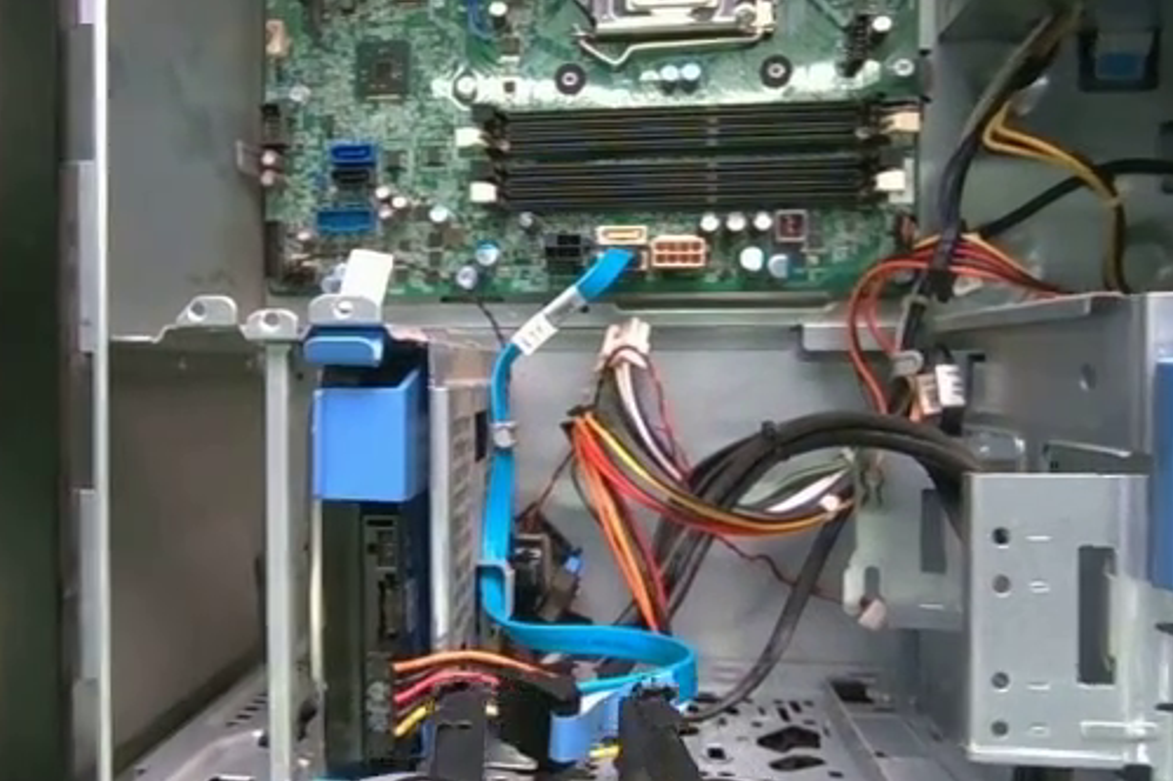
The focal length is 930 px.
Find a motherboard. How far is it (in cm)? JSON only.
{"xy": [577, 27], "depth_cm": 35.5}
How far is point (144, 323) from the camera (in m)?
0.291
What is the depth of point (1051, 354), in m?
0.236
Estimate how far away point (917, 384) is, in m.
0.314
